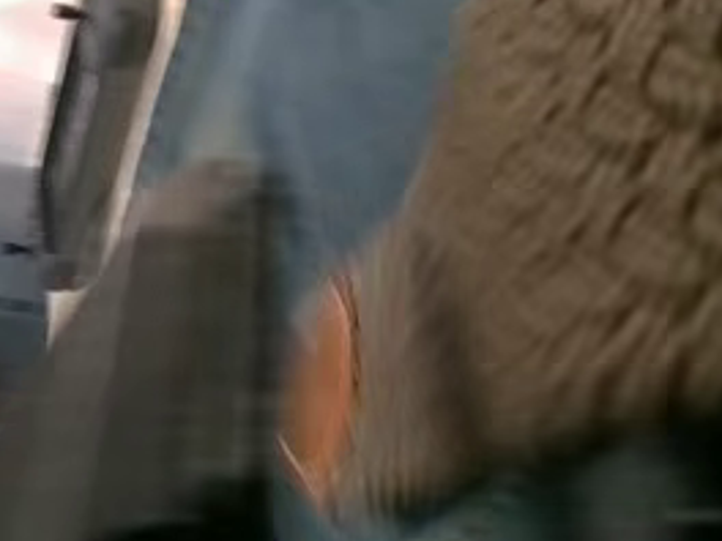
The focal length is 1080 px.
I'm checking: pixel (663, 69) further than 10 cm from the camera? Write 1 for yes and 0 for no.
0
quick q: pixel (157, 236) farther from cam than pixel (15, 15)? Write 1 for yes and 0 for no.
0
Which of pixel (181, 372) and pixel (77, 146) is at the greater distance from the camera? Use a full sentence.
Of pixel (181, 372) and pixel (77, 146), the one sitting further away is pixel (77, 146).
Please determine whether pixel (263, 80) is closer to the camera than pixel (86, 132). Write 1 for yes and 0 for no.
1
